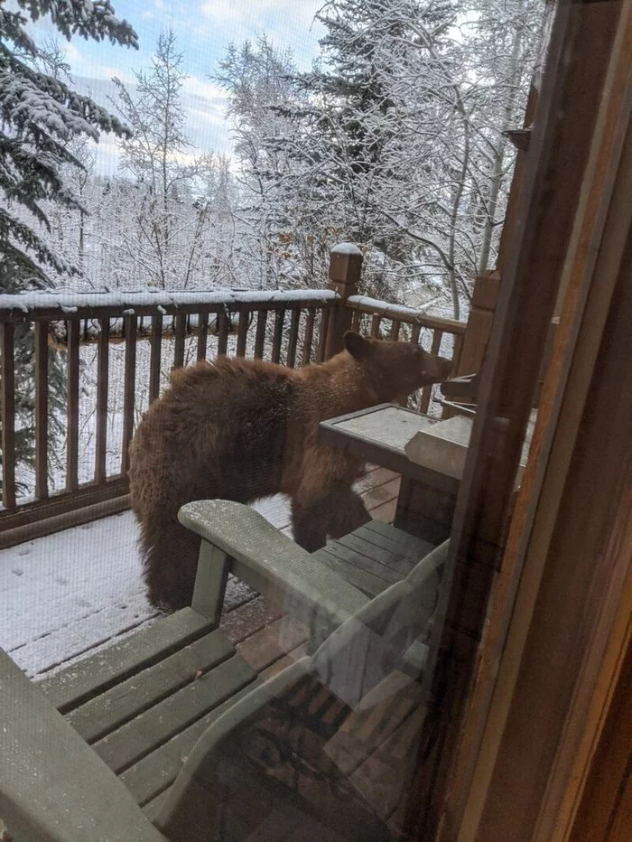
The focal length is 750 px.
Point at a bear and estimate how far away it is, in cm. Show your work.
Location: (259, 447)
Edge pixels: (137, 520), (422, 350)
Size in pixels = sqrt((422 - 137)**2 + (520 - 350)**2) = 332 px
Physical size ~ 115.0 cm
Distance from the camera = focal length * physical size / size in pixels = 750 * 115.0 / 332 = 259.8 cm
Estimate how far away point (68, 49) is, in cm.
156.2
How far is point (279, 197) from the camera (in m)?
1.873
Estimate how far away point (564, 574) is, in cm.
147.9
